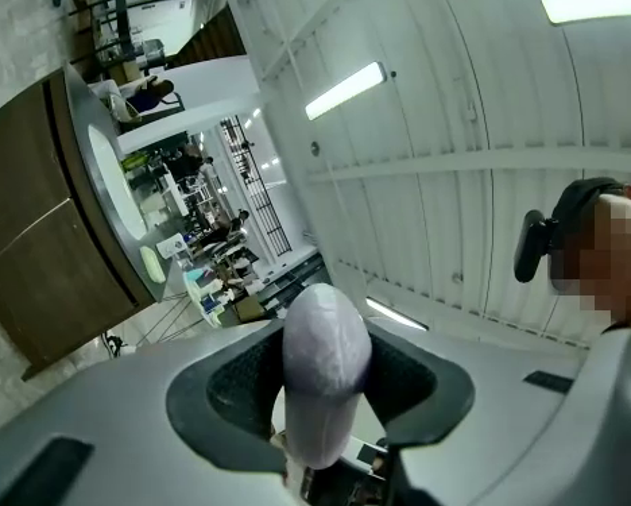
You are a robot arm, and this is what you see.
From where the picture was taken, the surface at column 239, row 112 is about 2618 millimetres away.
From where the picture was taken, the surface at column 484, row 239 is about 1600 millimetres away.
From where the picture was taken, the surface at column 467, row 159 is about 1311 millimetres away.
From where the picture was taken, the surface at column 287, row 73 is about 2361 millimetres away.
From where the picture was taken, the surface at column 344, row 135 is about 2307 millimetres away.
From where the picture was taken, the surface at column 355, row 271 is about 3878 millimetres away.
